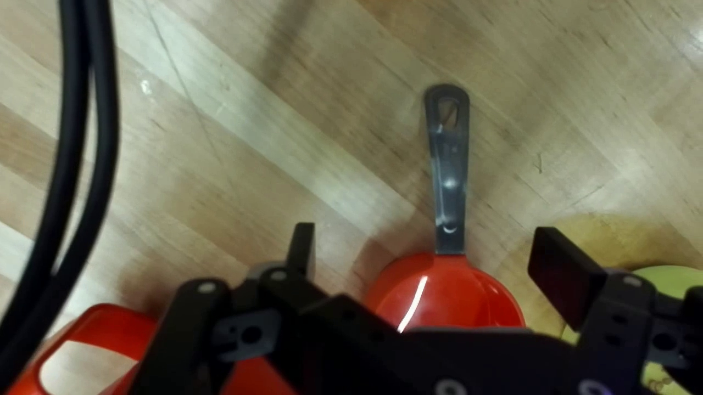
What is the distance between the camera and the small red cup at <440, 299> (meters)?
0.210

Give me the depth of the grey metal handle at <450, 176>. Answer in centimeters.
17.8

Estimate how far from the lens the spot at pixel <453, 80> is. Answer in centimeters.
18.4

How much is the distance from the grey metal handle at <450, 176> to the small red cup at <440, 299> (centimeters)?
7.1

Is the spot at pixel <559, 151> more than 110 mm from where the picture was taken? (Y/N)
Y

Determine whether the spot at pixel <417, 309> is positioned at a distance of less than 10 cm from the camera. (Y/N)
N

